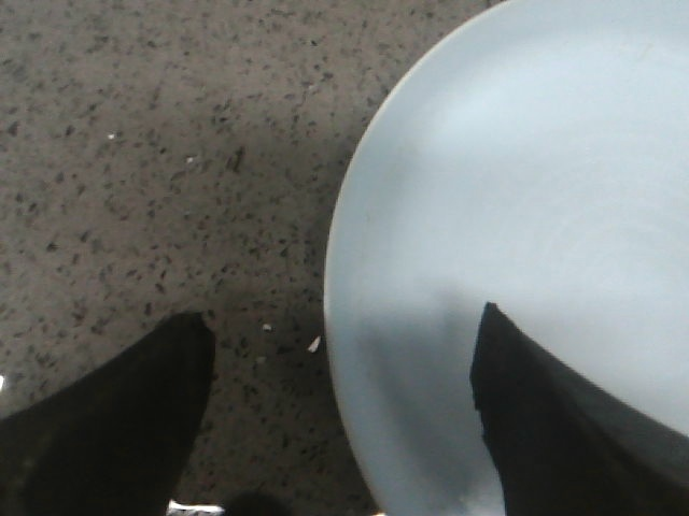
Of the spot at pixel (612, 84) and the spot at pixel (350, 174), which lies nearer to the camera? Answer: spot at pixel (350, 174)
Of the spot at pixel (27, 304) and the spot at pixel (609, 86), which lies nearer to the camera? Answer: spot at pixel (27, 304)
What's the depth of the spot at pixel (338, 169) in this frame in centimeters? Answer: 16.2
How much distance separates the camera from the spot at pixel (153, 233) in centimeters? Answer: 15.3
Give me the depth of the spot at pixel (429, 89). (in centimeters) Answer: 15.0
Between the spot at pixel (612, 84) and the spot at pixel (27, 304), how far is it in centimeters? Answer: 18.6
